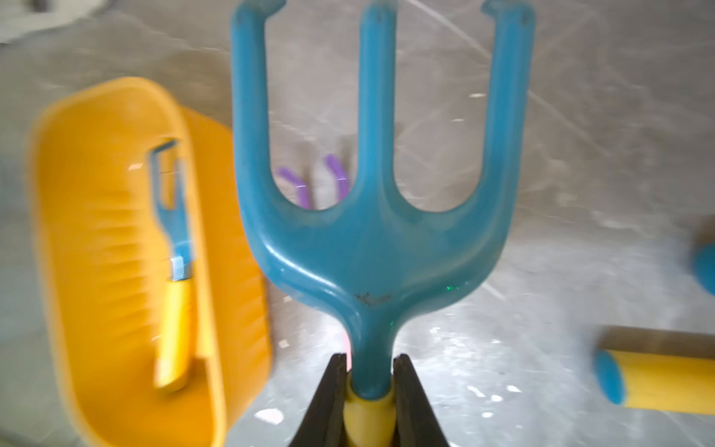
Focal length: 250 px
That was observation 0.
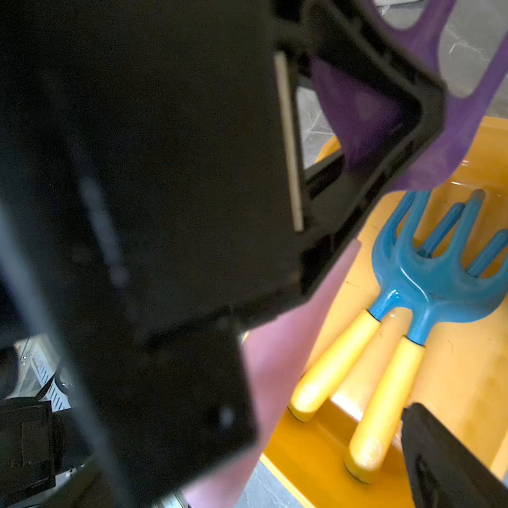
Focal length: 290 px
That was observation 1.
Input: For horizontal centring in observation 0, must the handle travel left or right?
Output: right
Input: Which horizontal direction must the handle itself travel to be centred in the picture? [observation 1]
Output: left
